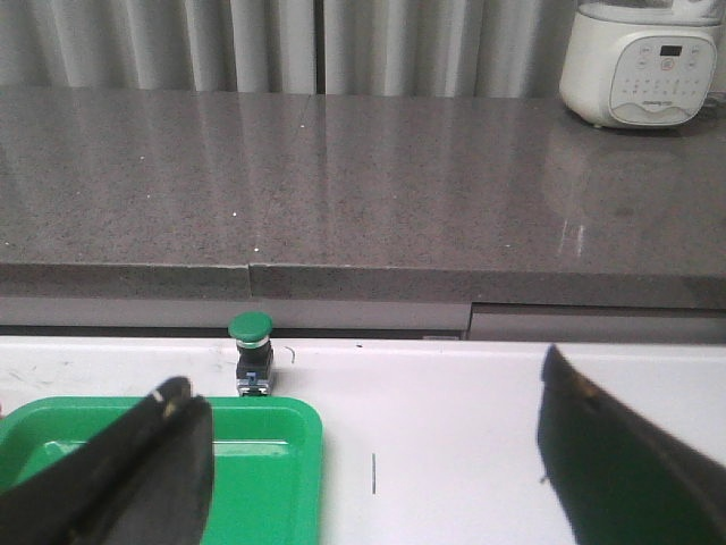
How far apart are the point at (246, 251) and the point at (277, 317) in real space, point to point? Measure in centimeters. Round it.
8 cm.
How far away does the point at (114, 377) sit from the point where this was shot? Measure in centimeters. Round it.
55 cm.
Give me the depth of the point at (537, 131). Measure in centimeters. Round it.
91 cm.
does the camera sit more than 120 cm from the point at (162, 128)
No.
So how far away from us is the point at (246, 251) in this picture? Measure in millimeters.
571 mm.
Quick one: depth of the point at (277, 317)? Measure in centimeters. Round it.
59 cm.
